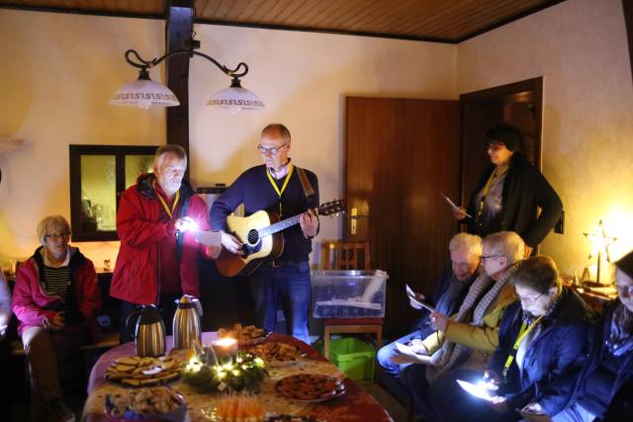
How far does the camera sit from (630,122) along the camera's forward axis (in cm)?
349

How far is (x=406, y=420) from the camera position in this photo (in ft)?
10.8

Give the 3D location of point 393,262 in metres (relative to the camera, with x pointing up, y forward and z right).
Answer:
(-0.40, 4.90, 0.60)

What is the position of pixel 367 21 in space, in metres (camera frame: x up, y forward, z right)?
(1.37, 4.49, 0.37)

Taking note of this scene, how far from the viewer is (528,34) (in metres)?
4.25

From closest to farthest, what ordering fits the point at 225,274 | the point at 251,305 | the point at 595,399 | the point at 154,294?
the point at 595,399 → the point at 154,294 → the point at 225,274 → the point at 251,305

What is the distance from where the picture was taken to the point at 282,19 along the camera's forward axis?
4.46 m

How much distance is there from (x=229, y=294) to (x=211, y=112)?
1.33m

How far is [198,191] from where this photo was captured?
14.3 ft

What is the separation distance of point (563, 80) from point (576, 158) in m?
0.51

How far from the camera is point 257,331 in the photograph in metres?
2.63

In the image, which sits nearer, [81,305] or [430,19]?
[81,305]

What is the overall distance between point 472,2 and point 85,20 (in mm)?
2573

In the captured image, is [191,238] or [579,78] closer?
[191,238]

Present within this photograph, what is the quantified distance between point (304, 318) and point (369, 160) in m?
1.79

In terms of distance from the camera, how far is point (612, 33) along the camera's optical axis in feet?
11.7

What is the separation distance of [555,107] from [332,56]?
1700 millimetres

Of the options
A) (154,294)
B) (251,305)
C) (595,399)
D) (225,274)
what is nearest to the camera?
(595,399)

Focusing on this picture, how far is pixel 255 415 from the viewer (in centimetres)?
184

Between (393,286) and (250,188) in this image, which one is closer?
(250,188)

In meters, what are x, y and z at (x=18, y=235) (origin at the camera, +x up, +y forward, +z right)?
(-0.17, 4.19, -2.00)

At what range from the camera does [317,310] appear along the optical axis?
13.9 ft

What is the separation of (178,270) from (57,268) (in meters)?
0.85
